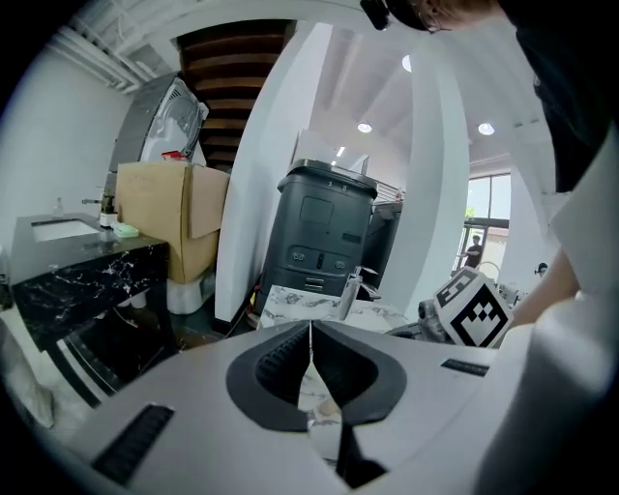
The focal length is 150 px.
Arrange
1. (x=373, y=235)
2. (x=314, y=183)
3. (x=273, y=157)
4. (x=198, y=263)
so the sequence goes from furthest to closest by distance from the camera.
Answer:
(x=373, y=235) → (x=273, y=157) → (x=314, y=183) → (x=198, y=263)

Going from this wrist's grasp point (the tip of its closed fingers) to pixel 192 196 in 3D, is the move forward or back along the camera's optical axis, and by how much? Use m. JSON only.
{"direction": "forward", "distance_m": 0.281}

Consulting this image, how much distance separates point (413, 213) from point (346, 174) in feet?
1.20

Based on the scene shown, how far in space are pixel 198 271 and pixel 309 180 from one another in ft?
2.20

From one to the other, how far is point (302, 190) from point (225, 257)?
49.5 centimetres

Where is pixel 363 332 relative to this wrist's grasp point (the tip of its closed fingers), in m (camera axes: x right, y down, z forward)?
(0.026, -0.001, -0.027)

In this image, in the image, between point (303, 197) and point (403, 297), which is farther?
point (303, 197)

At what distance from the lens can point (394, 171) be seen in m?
4.01

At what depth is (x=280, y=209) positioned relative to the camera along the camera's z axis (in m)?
0.77

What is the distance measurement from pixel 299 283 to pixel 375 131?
5377 mm

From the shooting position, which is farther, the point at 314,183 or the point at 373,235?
the point at 373,235

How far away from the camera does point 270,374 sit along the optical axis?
62mm

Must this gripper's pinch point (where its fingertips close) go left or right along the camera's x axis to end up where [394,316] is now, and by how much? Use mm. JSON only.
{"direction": "right", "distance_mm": 282}

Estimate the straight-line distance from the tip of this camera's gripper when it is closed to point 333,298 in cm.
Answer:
36.6

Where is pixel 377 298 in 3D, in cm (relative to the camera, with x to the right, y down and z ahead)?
(14.6, 10.6, 28.9)

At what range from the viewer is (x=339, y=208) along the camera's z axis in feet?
2.39

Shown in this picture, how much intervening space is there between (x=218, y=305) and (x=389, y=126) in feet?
20.12

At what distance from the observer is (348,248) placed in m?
0.78

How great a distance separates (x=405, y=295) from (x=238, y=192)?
2.814ft

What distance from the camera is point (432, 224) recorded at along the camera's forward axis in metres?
0.47

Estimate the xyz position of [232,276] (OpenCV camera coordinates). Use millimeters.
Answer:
(-375, 132, 663)

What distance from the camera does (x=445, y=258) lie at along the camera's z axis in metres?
0.48

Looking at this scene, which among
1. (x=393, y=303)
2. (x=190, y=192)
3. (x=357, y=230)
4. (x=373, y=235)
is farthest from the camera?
(x=373, y=235)

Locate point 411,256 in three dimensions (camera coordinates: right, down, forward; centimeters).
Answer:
(44.5, 3.3, 56.2)

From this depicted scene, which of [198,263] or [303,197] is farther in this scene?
[303,197]

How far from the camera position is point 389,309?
1.530 ft

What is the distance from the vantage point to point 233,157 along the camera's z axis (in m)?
1.92
